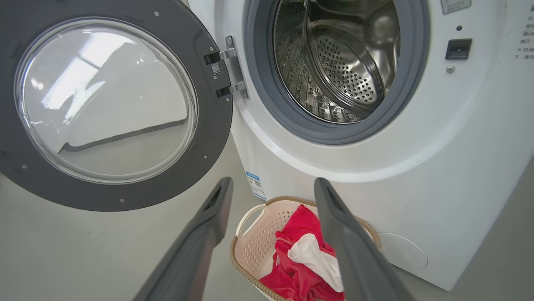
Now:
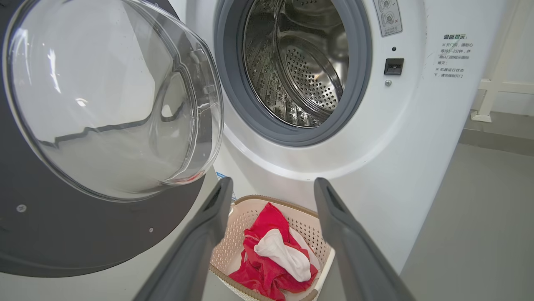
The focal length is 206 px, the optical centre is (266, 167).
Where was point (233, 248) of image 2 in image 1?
[265, 251]
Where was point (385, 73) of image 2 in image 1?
[447, 58]
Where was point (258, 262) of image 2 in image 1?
[292, 268]
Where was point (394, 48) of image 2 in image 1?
[459, 27]
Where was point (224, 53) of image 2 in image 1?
[254, 48]
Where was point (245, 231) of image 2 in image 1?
[276, 234]
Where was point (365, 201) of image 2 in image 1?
[416, 207]
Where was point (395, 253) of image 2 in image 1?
[449, 265]
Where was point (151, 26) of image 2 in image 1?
moved
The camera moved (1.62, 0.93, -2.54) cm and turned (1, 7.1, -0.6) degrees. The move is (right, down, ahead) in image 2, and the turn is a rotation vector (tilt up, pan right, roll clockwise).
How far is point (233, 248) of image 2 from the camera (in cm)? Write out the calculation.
Match in image 1: (265, 251)
Lens distortion: small
Without the rotation = (265, 251) rotated by (-1, -7.1, 0.6) degrees = (238, 256)
Parallax in y = 256 - 248 = 8 px, too small to triangulate
Depth ≈ 56.3 cm
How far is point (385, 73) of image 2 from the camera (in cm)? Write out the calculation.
Match in image 1: (447, 58)
Lens distortion: too large to triangulate
Depth ≈ 28.1 cm
